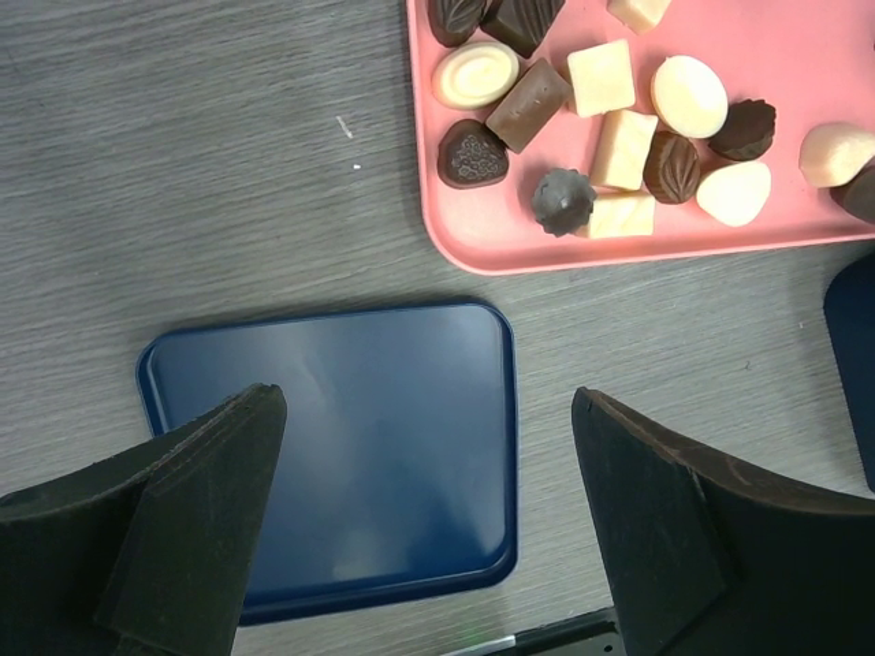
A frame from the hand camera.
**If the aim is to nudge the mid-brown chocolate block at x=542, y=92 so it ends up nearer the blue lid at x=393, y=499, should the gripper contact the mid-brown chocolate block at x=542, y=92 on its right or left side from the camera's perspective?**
right

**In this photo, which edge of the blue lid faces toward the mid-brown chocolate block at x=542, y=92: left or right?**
right

